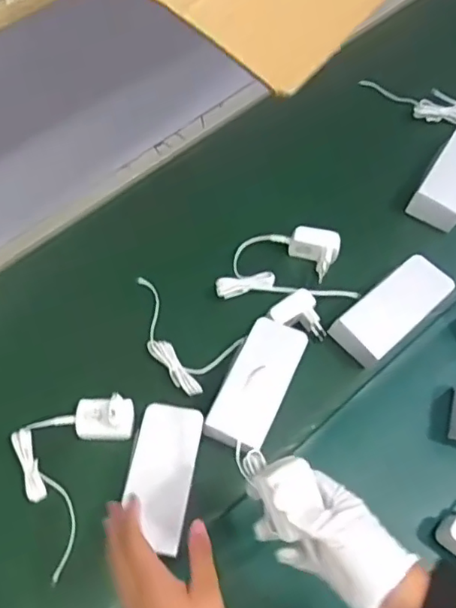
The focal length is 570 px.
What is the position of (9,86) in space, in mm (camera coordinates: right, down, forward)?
(-281, -278, 745)

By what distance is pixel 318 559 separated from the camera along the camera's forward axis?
44.9 cm

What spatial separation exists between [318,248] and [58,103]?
0.40 m

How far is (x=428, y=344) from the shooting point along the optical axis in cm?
68.3

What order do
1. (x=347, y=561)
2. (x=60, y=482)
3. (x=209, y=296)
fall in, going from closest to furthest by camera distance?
(x=347, y=561) → (x=60, y=482) → (x=209, y=296)

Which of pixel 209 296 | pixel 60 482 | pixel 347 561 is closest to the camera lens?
pixel 347 561

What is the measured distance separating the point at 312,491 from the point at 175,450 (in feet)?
0.59

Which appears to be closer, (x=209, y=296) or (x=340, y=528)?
(x=340, y=528)

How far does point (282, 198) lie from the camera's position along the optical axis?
2.530 ft

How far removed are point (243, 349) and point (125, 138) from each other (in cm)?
38.4

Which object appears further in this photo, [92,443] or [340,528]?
[92,443]

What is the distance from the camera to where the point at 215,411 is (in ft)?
1.99

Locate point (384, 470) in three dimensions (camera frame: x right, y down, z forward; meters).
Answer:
(0.172, 0.184, 0.624)

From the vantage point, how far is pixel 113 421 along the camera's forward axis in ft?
1.94

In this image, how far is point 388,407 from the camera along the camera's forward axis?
645mm

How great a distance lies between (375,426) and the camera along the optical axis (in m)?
0.64

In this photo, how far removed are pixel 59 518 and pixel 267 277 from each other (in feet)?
1.19

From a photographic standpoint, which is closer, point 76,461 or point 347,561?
point 347,561

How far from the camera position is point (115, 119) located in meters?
0.82

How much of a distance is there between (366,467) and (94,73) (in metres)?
0.62

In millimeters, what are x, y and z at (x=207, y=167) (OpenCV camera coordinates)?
(-28, -183, 780)

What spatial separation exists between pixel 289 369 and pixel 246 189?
10.81 inches

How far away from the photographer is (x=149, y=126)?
834 millimetres
